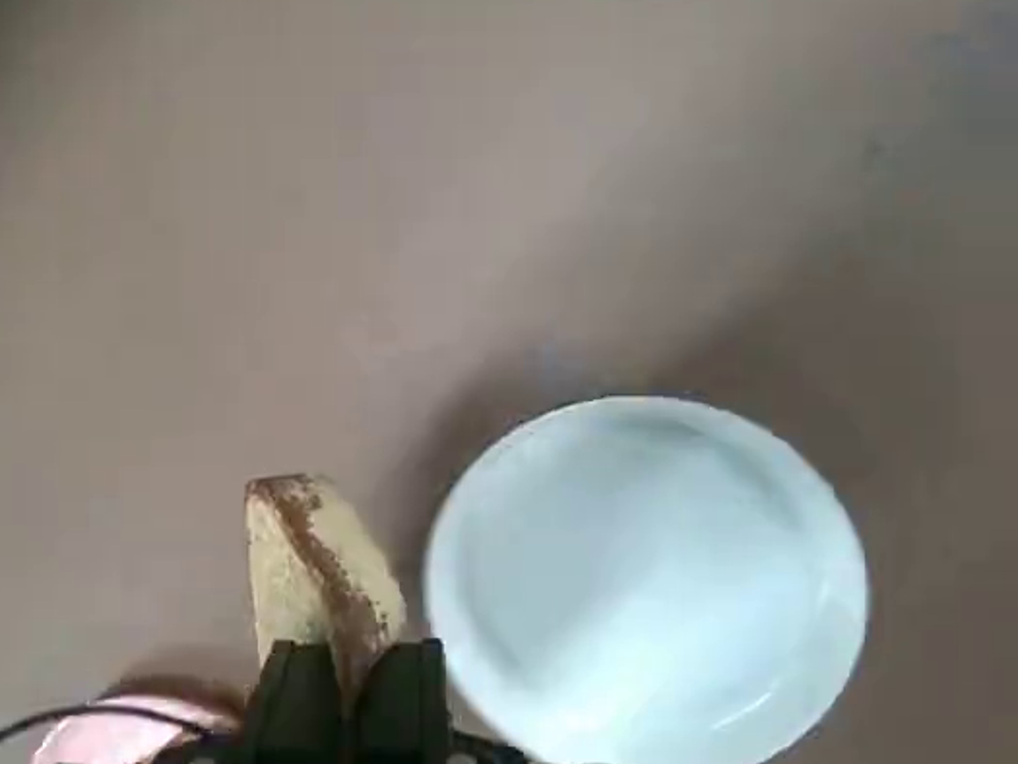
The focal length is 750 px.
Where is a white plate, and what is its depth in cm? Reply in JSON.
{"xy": [646, 586], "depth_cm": 33.9}
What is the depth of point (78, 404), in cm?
40.2
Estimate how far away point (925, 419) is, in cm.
29.7
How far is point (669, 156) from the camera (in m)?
0.298
